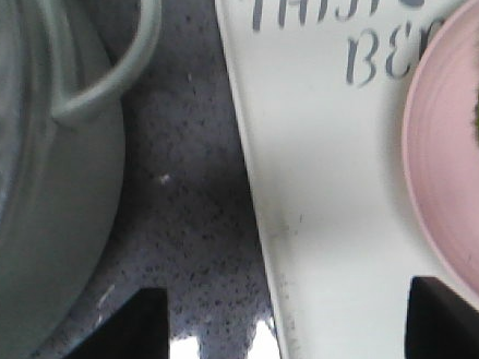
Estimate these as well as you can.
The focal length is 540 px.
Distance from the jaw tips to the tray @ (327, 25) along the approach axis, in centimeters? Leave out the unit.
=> 19.6
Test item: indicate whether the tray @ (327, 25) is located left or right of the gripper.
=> right
